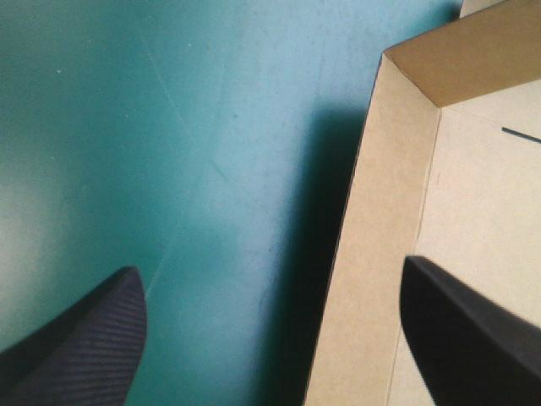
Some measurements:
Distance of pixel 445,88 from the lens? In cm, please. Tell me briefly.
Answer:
I'd say 30.6 cm.
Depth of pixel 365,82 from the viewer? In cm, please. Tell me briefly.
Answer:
Pixel 365,82 sits about 33.8 cm away.
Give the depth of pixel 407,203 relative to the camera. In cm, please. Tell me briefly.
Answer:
Estimated at 31.7 cm.
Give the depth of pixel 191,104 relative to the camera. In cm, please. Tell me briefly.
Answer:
Pixel 191,104 sits about 30.1 cm away.
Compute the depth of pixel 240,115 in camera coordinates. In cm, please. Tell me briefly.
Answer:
Approximately 30.9 cm.
